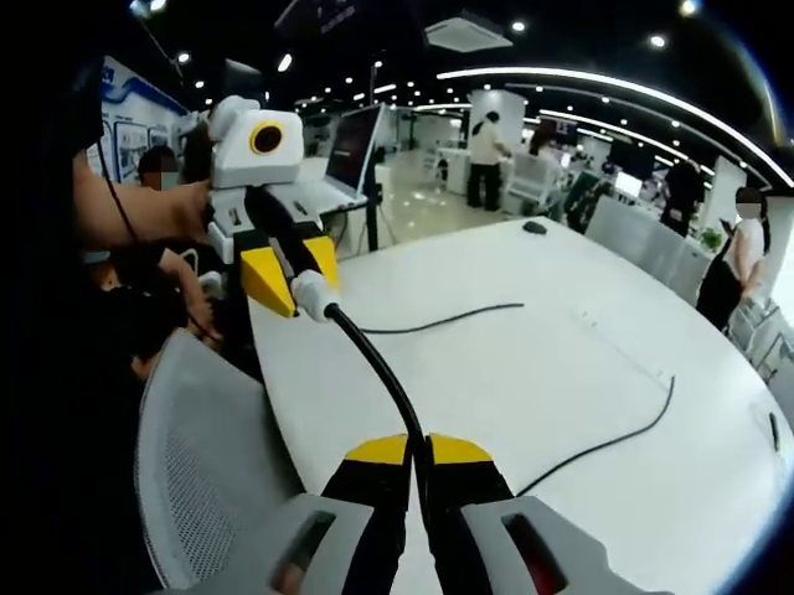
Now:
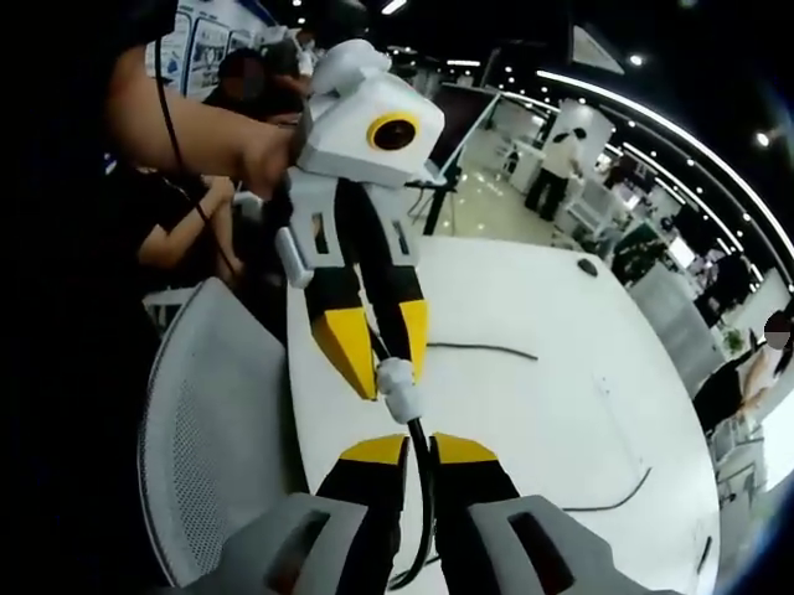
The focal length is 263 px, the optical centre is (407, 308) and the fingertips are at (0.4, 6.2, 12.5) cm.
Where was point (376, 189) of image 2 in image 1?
[275, 186]
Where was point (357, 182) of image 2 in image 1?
[260, 186]
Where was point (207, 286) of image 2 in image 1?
[177, 333]
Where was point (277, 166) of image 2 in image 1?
[202, 197]
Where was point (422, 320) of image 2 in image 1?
[327, 250]
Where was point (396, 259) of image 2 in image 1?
[297, 219]
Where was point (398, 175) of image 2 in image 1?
[285, 170]
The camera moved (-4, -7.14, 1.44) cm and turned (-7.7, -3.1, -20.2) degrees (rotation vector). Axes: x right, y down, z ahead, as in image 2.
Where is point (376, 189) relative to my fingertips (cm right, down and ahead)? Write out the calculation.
Same point in image 1: (275, 186)
Lens distortion: too large to triangulate
Estimated depth ≈ 15.6 cm
Right of the camera ≈ -2.0 cm
Down from the camera ≈ -7.7 cm
Offset = (right, down, depth) − fingertips = (-2.0, -7.7, 15.6) − (0.4, 6.2, 12.5) = (-2.4, -13.9, 3.1) cm
Is that point where the fingertips would close? no
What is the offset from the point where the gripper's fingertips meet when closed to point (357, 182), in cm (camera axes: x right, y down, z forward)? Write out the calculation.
Same point in image 1: (260, 186)
Lens distortion: too large to triangulate
Estimated depth ≈ 15.2 cm
Right of the camera ≈ -3.2 cm
Down from the camera ≈ -8.0 cm
Offset = (right, down, depth) − fingertips = (-3.2, -8.0, 15.2) − (0.4, 6.2, 12.5) = (-3.6, -14.2, 2.7) cm
Is that point where the fingertips would close? no
